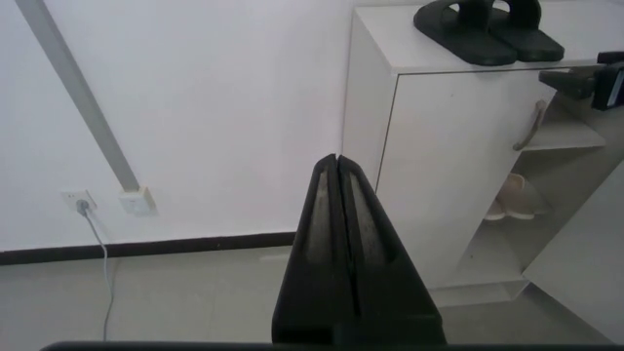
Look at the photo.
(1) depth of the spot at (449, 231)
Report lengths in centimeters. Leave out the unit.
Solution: 62.7
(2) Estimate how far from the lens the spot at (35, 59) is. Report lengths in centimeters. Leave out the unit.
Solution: 57.7
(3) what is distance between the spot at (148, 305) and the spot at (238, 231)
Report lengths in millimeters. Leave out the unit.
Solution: 316
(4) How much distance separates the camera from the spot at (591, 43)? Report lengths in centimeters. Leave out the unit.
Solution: 43.6
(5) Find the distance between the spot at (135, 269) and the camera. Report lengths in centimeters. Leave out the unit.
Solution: 94.0
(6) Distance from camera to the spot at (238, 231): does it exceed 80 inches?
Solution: Nope.
